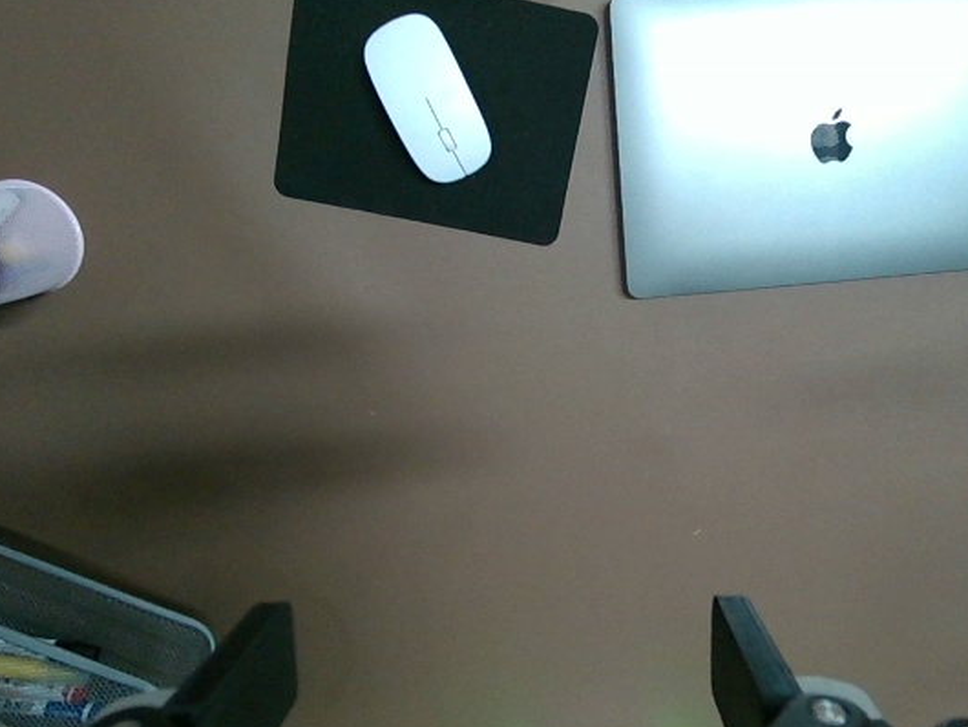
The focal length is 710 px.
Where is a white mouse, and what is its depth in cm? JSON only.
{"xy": [413, 70], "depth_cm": 46.7}
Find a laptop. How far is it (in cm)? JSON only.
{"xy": [820, 128], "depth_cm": 50.0}
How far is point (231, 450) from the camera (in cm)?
55.1
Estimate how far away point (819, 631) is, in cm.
60.9
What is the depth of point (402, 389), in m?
0.54
